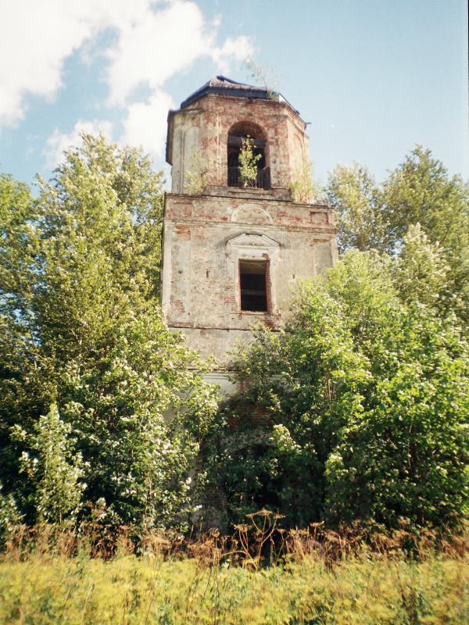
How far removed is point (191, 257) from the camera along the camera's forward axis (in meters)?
10.6

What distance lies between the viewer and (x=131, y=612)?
3.93 meters

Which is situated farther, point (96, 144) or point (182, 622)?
point (96, 144)

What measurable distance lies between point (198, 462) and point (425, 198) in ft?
43.6

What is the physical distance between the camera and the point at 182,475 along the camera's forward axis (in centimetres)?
770

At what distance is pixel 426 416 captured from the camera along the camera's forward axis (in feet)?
20.6

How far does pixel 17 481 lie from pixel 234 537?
12.5 feet

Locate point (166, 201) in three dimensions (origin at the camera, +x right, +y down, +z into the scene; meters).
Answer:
(-1.73, -2.82, 11.16)

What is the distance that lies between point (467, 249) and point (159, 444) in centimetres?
1136

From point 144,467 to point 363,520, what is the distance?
10.8ft

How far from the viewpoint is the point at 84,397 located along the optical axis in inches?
297

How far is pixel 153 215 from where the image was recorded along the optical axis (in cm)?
1656

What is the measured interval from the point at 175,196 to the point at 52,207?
177 inches

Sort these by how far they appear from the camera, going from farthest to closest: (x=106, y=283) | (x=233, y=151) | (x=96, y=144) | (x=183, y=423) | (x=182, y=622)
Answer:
(x=96, y=144) > (x=233, y=151) > (x=106, y=283) > (x=183, y=423) > (x=182, y=622)

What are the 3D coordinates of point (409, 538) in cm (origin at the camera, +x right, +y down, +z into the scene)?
(239, 308, 600)

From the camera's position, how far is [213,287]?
34.0 ft

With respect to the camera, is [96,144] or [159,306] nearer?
[159,306]

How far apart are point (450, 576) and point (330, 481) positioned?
2340 millimetres

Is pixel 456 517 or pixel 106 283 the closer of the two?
pixel 456 517

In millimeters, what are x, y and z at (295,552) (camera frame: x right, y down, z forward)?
(764, 3031, 5562)

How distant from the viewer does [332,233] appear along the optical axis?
37.5 ft

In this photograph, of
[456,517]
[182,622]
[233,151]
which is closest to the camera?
[182,622]

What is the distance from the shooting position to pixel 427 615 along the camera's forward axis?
365cm
